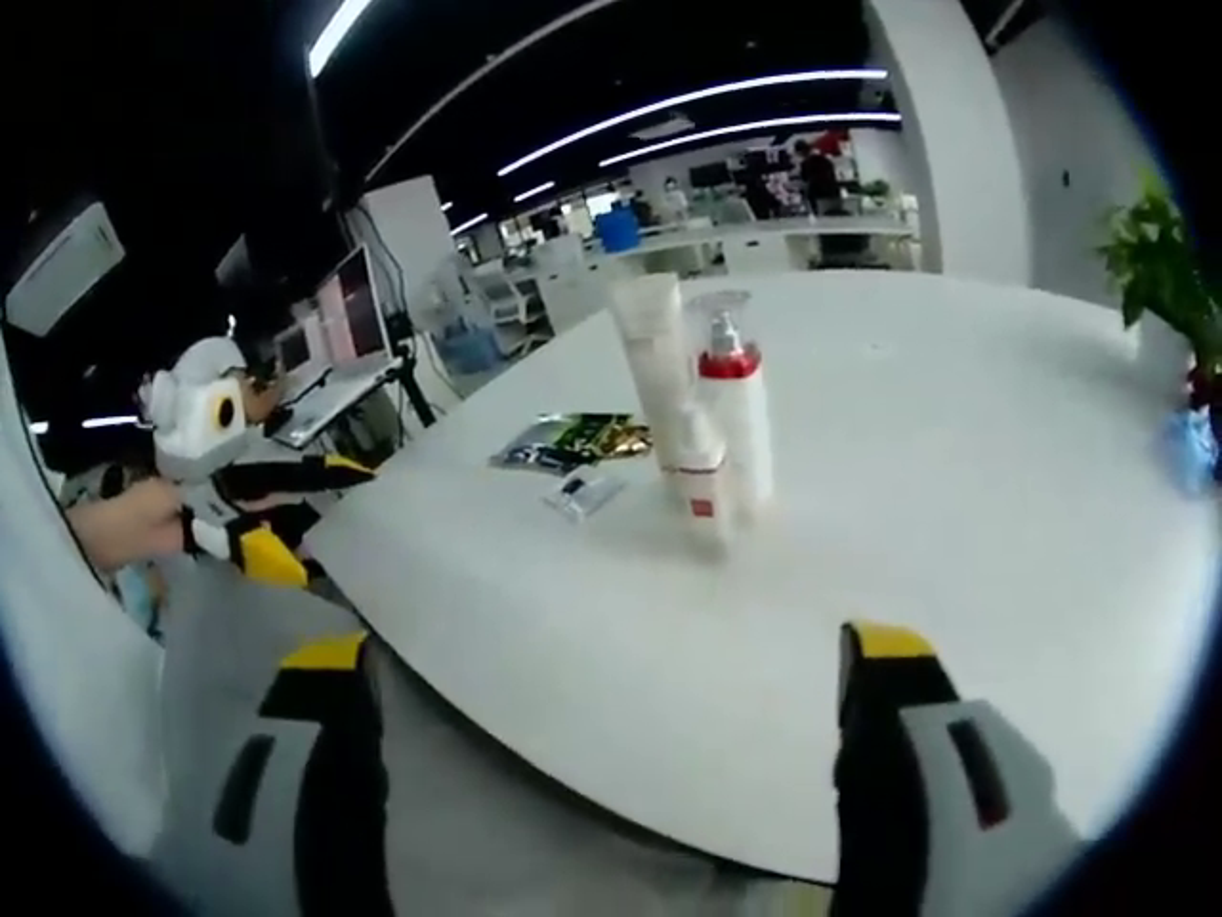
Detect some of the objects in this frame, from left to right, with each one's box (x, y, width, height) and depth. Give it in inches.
computer monitor: [275, 325, 36, 48], 49.9 in
computer monitor: [315, 246, 75, 119], 26.1 in
office chair: [460, 260, 94, 99], 133.4 in
white squeeze tube: [613, 275, 82, 199], 9.9 in
computer monitor: [689, 162, 44, 25], 156.5 in
white bottle with red collar: [699, 309, 76, 209], 9.4 in
office chair: [718, 197, 38, 28], 115.2 in
computer monitor: [743, 149, 28, 25], 138.2 in
green potted plant: [861, 180, 31, 28], 126.5 in

